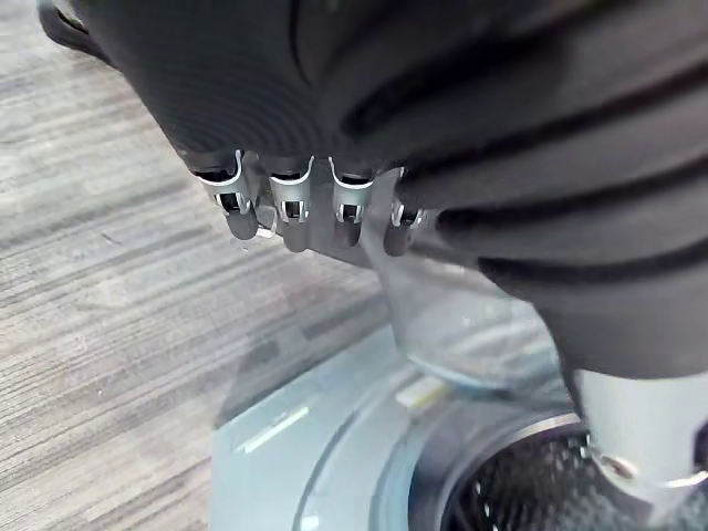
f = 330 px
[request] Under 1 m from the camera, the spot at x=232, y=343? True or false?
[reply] true
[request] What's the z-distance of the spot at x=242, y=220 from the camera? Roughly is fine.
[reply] 0.14 m
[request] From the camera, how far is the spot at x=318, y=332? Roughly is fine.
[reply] 0.61 m
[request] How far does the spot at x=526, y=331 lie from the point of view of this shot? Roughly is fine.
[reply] 0.33 m
